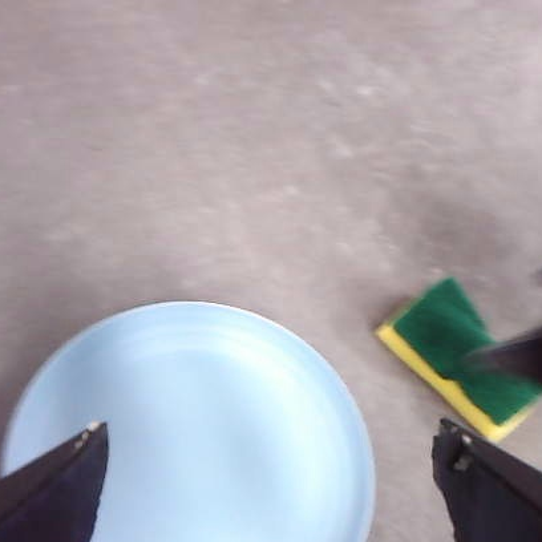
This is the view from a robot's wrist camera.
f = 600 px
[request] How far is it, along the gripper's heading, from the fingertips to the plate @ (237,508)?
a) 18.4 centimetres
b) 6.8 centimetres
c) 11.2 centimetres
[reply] a
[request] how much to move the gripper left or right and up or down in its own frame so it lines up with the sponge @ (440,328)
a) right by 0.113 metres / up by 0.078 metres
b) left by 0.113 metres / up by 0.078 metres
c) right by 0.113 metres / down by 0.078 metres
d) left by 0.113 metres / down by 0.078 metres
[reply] c
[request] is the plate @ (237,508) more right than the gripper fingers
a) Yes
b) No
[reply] b
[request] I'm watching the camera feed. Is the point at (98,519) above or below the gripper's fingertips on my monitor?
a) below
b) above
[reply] a
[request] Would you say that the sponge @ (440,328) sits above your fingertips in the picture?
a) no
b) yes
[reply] b
